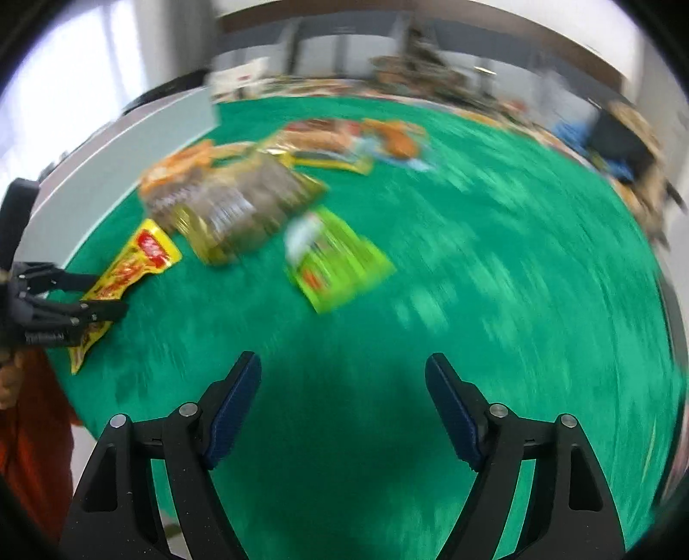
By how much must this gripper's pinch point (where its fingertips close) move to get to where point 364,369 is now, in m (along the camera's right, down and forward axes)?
(0.013, 0.013, 0.022)

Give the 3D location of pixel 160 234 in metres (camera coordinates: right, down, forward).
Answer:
(-0.174, -0.049, 0.211)

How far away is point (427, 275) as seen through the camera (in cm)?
19.1

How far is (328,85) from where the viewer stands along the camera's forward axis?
913mm

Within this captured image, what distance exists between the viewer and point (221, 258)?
18.5 centimetres

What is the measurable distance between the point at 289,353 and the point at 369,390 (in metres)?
0.053

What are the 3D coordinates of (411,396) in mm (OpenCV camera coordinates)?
(40, 64, 139)

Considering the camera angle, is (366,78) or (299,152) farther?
(366,78)

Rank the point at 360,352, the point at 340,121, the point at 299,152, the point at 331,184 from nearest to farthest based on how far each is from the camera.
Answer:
the point at 360,352 < the point at 331,184 < the point at 299,152 < the point at 340,121

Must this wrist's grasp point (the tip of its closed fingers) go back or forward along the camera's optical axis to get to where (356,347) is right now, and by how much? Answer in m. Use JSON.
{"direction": "forward", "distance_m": 0.031}

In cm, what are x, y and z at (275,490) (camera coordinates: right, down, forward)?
(-3.5, 11.0, 10.8)

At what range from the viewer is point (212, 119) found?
1.385 feet

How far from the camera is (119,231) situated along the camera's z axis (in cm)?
24.9

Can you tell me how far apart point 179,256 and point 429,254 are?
8.63 inches

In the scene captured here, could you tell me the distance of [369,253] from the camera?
0.195 metres

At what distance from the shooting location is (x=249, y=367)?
0.102m

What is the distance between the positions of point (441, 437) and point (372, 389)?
0.050 metres

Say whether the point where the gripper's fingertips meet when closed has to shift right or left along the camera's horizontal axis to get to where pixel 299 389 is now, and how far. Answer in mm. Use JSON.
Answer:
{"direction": "left", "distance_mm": 25}

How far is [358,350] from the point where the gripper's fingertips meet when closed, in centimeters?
3.1

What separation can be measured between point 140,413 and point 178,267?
5.05 inches

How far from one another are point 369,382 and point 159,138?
0.479 metres

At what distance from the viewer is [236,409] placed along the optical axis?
0.083 m

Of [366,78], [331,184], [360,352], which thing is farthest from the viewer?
[366,78]

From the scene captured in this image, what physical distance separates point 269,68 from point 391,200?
1417mm

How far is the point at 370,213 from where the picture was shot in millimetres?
235

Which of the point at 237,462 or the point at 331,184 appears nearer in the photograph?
the point at 237,462

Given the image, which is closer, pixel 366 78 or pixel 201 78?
pixel 366 78
